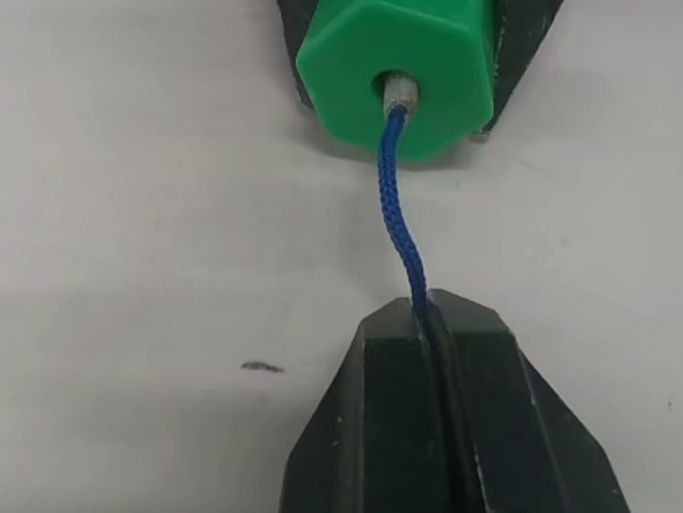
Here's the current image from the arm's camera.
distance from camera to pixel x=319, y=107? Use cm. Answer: about 10.4 cm
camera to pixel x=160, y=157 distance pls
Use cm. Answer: about 11.4 cm
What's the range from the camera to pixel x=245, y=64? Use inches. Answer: about 4.8 in
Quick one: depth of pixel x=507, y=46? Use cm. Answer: about 10.3 cm
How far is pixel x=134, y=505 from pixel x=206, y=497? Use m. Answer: about 0.010 m
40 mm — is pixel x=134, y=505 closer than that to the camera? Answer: no
